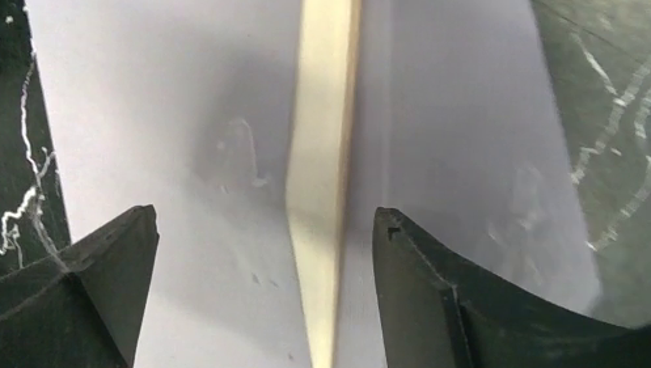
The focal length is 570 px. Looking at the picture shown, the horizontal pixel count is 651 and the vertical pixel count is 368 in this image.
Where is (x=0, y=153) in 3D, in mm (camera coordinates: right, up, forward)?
(-115, 11, 192)

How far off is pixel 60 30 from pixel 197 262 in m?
0.085

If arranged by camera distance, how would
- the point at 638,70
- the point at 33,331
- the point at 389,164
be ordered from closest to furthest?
the point at 33,331, the point at 638,70, the point at 389,164

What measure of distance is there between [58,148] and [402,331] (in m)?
0.133

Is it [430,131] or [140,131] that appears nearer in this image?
[430,131]

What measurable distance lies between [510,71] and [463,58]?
1.2cm

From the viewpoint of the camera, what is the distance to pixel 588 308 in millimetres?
162

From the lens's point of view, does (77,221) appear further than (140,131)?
Yes

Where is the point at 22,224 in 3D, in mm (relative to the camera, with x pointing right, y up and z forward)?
(-111, -15, 203)

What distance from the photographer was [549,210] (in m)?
0.154

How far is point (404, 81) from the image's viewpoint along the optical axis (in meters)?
0.148

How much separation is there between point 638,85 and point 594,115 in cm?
1.2

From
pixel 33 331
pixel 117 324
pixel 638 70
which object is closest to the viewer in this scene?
pixel 33 331

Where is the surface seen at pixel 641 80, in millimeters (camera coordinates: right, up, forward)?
(74, 24, 136)

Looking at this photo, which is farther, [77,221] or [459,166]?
[77,221]

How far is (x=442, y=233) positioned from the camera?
163 mm

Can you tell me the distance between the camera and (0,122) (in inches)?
7.35

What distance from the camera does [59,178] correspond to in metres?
0.190

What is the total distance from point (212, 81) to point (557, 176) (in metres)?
0.096

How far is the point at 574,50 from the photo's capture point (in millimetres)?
137

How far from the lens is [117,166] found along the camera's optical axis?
18.1 centimetres

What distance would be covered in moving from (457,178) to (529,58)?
0.119 feet

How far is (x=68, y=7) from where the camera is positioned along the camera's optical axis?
162 mm
